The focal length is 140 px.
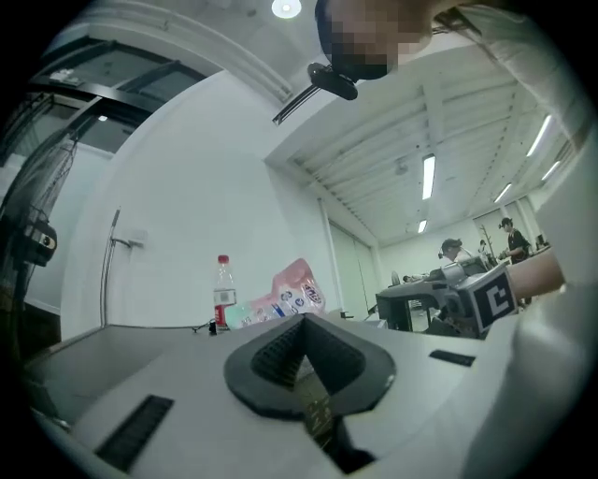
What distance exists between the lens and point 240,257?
0.916 m

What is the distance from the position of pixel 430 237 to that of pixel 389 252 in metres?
1.623

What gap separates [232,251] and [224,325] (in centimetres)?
64.6

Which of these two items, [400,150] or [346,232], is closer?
[400,150]

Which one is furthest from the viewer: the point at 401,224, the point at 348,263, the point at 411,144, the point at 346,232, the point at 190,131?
the point at 401,224

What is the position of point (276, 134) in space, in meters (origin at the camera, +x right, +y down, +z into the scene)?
(-0.287, -1.259, 1.407)

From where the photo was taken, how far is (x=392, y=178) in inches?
87.41

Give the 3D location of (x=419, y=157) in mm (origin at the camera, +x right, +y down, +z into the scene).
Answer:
(1966, -1391, 1717)

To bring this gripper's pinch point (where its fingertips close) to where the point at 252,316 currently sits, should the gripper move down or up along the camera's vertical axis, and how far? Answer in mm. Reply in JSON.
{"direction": "down", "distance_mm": 104}

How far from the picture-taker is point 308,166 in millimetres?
1967

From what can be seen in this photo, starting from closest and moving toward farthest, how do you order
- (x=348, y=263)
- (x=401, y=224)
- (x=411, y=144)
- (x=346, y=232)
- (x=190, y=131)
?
(x=190, y=131)
(x=411, y=144)
(x=348, y=263)
(x=346, y=232)
(x=401, y=224)

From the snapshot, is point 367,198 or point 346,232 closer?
point 367,198

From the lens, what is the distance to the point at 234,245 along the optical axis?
91.1 cm

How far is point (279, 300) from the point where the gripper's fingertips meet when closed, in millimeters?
209

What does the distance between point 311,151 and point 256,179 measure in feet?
3.108

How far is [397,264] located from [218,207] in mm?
5475

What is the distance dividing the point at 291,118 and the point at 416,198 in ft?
10.897

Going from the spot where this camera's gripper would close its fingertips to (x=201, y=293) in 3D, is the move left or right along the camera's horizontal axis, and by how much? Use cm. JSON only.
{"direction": "left", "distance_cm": 55.0}

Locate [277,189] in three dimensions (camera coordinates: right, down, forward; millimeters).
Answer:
(-260, -573, 1487)

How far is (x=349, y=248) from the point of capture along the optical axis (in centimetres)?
311.9

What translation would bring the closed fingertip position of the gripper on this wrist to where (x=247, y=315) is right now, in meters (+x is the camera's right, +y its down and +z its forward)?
(-0.122, 0.105, 0.159)

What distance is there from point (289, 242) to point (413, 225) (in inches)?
196.12

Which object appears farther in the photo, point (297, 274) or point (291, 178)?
point (291, 178)

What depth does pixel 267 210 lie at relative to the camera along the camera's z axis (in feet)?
4.181

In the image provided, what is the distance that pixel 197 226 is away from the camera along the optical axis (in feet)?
2.426

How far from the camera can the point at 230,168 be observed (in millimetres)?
1054

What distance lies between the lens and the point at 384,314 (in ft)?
0.624
